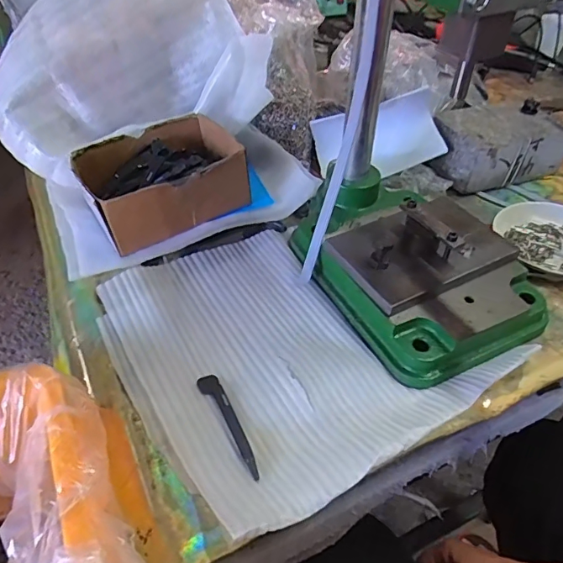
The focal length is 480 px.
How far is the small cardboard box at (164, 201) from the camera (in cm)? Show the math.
Edges: (95, 205), (243, 147)
Physical size ≈ 17.7 cm
Apparent size = √((243 - 95)² + (205 - 147)²) = 159 px
Distance from the camera = focal length · physical size / apparent size = 480 · 17.7 / 159 = 53.4 cm
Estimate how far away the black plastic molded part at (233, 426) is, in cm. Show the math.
Edges: (204, 376), (259, 479)
Physical size ≈ 8.9 cm
Apparent size = √((259 - 204)² + (479 - 376)²) = 117 px
Distance from the camera = focal length · physical size / apparent size = 480 · 8.9 / 117 = 36.5 cm
